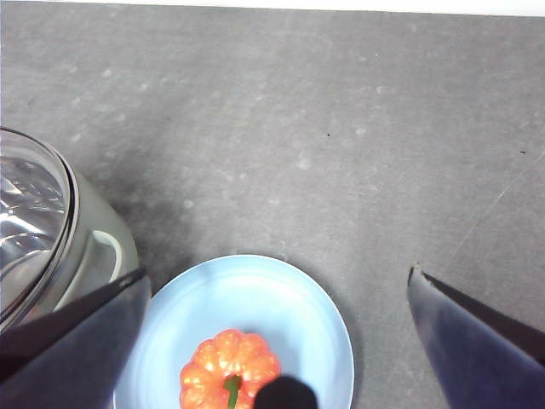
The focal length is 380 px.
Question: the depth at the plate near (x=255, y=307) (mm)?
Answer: 367 mm or so.

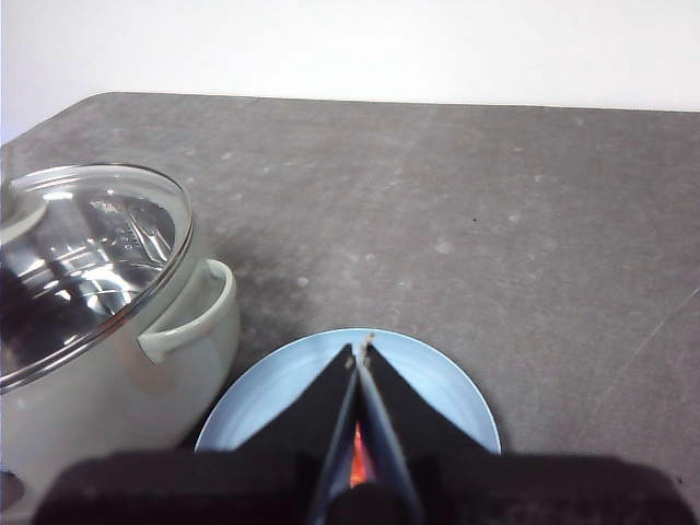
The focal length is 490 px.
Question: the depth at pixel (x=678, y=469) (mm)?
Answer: 310 mm or so.

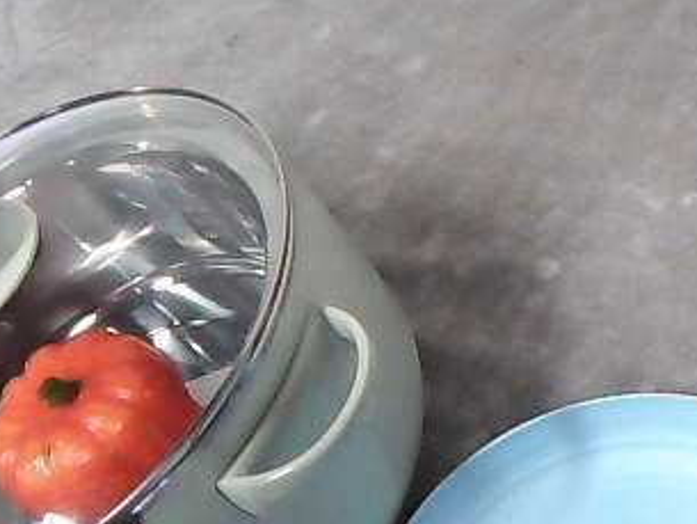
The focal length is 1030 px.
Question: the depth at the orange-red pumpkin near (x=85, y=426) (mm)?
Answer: 399 mm or so.

